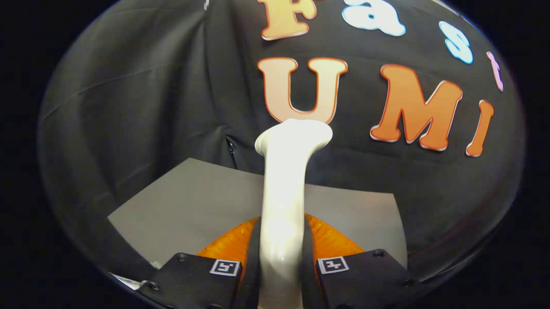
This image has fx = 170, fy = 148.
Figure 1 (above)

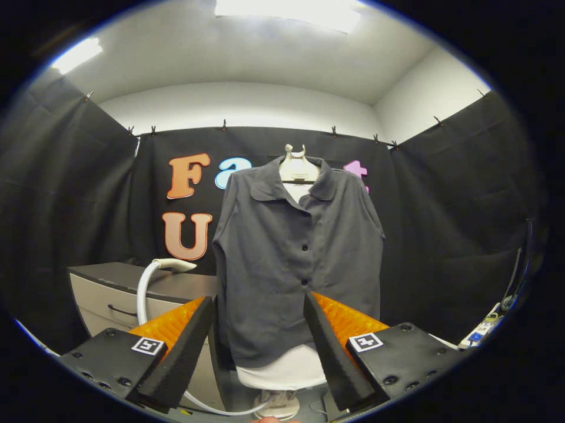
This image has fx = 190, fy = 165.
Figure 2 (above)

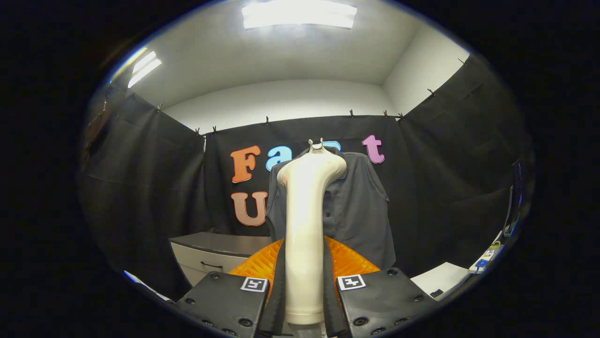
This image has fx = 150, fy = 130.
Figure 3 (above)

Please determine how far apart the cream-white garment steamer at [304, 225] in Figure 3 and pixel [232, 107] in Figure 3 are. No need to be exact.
They're about 2.43 m apart.
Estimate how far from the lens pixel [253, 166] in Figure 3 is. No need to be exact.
That's 1.24 m.
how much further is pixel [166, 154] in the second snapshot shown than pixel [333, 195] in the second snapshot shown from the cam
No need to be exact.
I'd say 0.57 m.
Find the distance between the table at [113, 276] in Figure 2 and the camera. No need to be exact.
It's roughly 0.40 m from the lens.
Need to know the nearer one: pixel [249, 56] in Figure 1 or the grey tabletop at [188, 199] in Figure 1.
Going with the grey tabletop at [188, 199] in Figure 1.
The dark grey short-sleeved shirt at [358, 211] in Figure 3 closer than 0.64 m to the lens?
yes
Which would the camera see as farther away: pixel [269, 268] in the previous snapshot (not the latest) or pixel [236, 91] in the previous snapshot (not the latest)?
The more distant is pixel [236, 91] in the previous snapshot (not the latest).
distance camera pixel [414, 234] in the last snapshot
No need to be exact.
Its depth is about 0.97 m.
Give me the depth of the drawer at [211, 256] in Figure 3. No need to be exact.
0.46 m.
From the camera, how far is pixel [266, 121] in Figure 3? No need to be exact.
The camera is 1.35 m from pixel [266, 121] in Figure 3.
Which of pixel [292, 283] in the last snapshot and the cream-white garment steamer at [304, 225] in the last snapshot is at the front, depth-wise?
Pixel [292, 283] in the last snapshot is closest.
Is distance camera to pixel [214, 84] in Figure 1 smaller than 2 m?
yes
